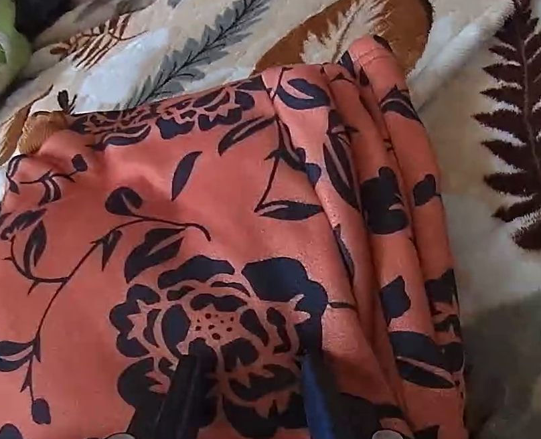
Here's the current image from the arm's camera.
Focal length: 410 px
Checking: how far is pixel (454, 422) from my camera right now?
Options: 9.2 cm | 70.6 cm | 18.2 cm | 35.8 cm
9.2 cm
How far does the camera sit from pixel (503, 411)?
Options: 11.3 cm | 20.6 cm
11.3 cm
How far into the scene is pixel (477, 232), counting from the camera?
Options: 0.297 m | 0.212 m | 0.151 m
0.151 m
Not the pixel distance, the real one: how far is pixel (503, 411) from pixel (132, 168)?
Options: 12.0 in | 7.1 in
7.1 in
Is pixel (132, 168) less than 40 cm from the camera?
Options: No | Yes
Yes
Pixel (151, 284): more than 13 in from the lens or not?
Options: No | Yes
No
